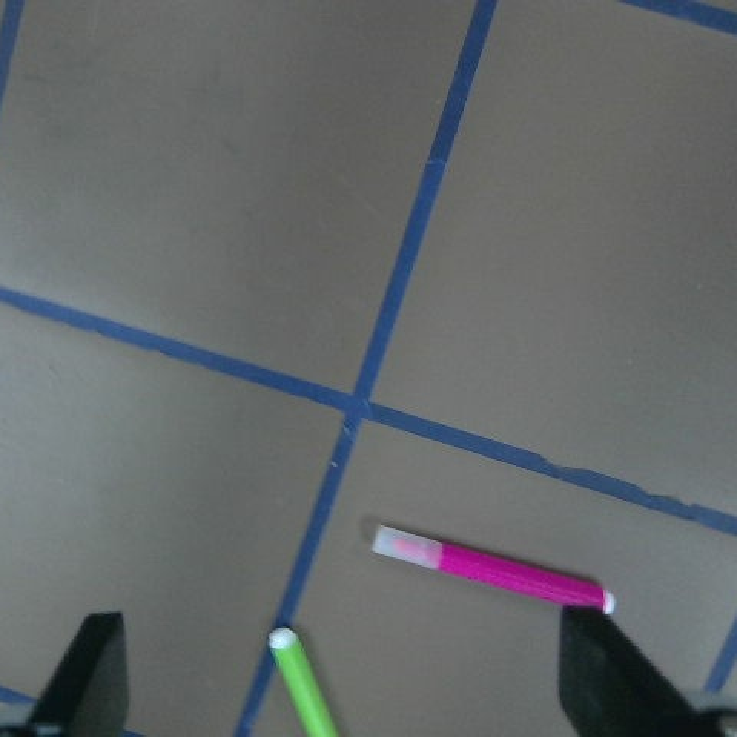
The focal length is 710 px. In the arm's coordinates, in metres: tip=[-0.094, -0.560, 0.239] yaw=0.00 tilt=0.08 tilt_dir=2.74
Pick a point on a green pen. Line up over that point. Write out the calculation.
Green pen: at (284, 644)
Where the gripper would land: (341, 437)
Gap right in the picture ≈ -0.034 m
Gap up in the picture ≈ -0.116 m
Picture right, in the arm's axes = (cos(yaw), sin(yaw)) = (cos(0.00), sin(0.00)) = (1.000, 0.000)
Picture up, in the arm's axes = (-sin(yaw), cos(yaw)) = (0.000, 1.000)
Move = gap right × picture right + gap up × picture up = -0.034 × (1.000, 0.000) + (-0.116) × (0.000, 1.000) = (-0.034, -0.116) m
Goal = tip + move = (-0.094, -0.560) + (-0.034, -0.116) = (-0.128, -0.676) m
Length of the move = √((-0.034)² + (-0.116)²) = 0.121 m
Lined up to begin with (within 0.02 m)? 0.121 ≥ 0.02, so no
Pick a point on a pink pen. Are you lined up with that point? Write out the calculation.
Pink pen: at (461, 561)
Where the gripper would land: (341, 437)
Gap right in the picture ≈ 0.064 m
Gap up in the picture ≈ -0.068 m
Picture right, in the arm's axes = (cos(yaw), sin(yaw)) = (cos(0.00), sin(0.00)) = (1.000, 0.000)
Picture up, in the arm's axes = (-sin(yaw), cos(yaw)) = (0.000, 1.000)
Move = gap right × picture right + gap up × picture up = 0.064 × (1.000, 0.000) + (-0.068) × (0.000, 1.000) = (0.064, -0.068) m
Goal = tip + move = (-0.094, -0.560) + (0.064, -0.068) = (-0.030, -0.628) m
Length of the move = √(0.064² + (-0.068)²) = 0.093 m
Lined up (within 0.02 m)? 0.093 ≥ 0.02, so no
